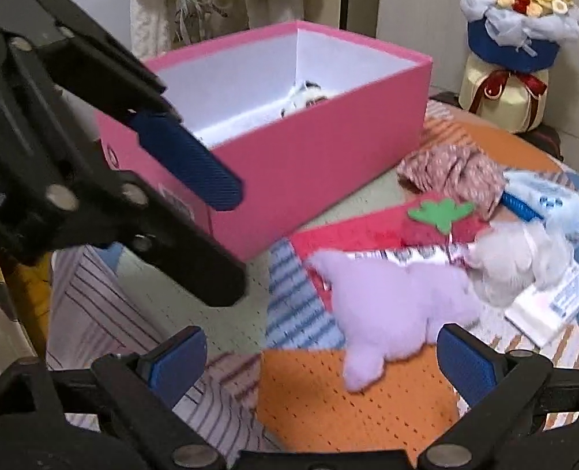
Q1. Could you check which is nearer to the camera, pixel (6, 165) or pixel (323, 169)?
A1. Pixel (6, 165).

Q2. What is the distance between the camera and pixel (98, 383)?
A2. Approximately 7.9cm.

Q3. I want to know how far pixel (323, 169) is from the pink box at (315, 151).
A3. Approximately 2.5cm.

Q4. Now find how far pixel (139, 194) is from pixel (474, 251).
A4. Approximately 26.5cm.

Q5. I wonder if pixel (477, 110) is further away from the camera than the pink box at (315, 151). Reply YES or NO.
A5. YES.

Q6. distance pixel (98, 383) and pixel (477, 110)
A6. Approximately 90.6cm.

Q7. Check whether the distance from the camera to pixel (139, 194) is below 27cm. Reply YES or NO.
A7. YES.

